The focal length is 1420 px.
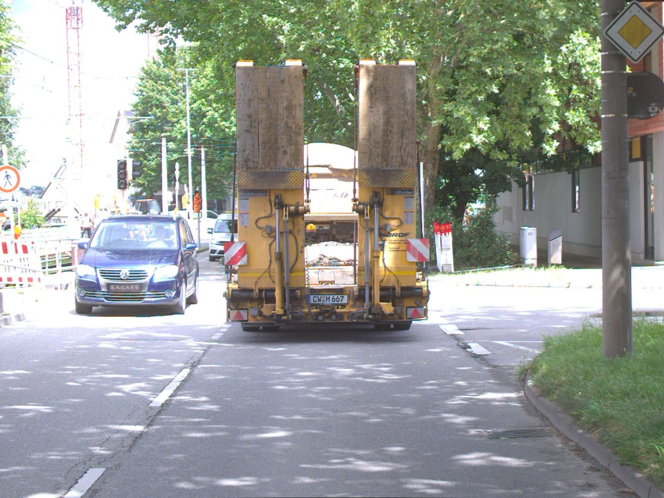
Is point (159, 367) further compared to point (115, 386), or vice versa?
point (159, 367)

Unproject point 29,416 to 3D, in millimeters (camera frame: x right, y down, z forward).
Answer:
(-2385, 1312, 11223)

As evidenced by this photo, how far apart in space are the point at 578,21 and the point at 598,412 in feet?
85.1

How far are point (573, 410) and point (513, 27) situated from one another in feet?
84.5

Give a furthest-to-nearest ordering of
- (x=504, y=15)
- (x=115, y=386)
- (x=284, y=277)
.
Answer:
(x=504, y=15) → (x=284, y=277) → (x=115, y=386)

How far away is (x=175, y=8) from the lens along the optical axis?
3999 cm

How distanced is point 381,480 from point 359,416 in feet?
8.91

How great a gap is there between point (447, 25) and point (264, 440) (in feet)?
95.0

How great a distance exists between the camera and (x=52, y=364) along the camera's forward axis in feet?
49.9

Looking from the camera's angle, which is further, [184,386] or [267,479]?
[184,386]

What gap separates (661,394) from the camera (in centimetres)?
977

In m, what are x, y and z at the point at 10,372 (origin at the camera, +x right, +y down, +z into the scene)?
(-3.25, 1.24, 14.41)

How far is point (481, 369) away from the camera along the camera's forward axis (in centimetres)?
1472

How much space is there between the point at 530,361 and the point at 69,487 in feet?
27.4

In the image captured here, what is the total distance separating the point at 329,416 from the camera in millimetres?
11345

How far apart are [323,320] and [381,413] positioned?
6.18 meters

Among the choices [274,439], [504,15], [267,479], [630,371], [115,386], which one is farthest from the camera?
[504,15]

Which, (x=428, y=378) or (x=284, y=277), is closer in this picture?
(x=428, y=378)

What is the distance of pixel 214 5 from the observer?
40201 millimetres

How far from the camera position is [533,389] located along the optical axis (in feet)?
42.2

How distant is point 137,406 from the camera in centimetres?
1197

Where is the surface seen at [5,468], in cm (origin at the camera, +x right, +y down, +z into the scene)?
(-203, 135, 885)

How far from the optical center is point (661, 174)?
40931 mm
